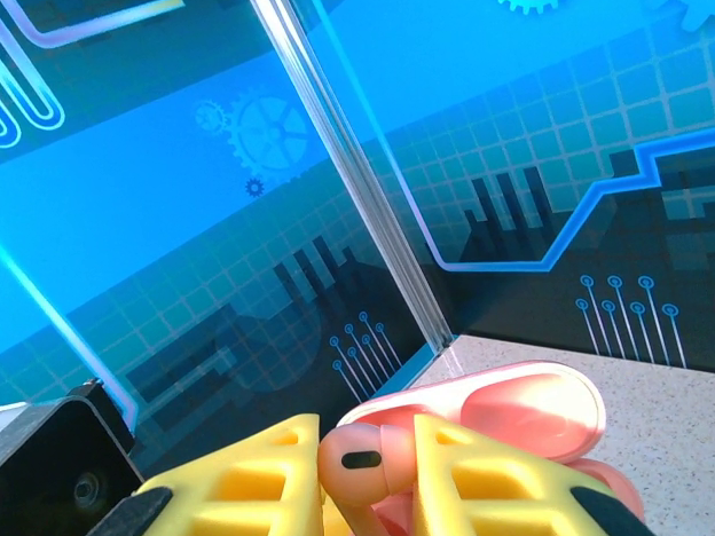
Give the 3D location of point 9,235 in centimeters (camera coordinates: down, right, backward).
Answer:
(-4.0, -42.4, -54.5)

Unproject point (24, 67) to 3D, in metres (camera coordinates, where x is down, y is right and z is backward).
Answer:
(-0.247, -0.409, -0.553)

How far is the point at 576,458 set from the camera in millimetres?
95

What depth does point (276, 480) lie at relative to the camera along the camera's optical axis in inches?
2.77

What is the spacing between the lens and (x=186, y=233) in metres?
0.659

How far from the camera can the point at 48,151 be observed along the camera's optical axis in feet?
1.862

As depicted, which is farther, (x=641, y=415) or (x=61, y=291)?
(x=61, y=291)

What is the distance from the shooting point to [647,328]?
1.853 feet

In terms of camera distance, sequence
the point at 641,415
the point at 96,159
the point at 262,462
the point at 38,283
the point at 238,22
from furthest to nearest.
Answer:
the point at 238,22 → the point at 96,159 → the point at 38,283 → the point at 641,415 → the point at 262,462

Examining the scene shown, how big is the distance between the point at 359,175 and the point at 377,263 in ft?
0.549

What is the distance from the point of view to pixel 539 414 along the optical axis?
0.095 metres

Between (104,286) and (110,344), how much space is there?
78mm

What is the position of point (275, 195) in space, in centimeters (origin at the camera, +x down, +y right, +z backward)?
(-11.9, -13.4, -73.6)

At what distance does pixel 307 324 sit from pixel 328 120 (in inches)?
13.75

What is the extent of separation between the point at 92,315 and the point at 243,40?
468 mm

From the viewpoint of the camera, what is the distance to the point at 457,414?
98 millimetres

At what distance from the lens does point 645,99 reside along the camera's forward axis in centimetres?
43.4

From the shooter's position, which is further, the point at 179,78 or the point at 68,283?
the point at 179,78

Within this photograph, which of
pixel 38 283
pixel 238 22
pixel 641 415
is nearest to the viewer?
pixel 641 415

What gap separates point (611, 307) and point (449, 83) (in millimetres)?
366

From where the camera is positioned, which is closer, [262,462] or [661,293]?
[262,462]

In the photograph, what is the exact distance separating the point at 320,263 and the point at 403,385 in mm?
279

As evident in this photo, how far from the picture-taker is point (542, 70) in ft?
1.615
